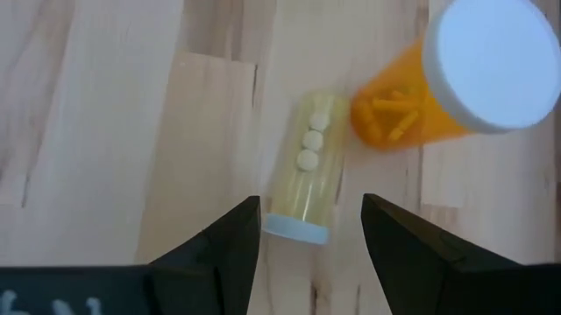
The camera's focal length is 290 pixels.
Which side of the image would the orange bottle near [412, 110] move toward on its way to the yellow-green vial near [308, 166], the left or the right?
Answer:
left
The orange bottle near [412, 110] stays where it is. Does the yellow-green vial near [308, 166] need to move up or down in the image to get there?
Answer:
up
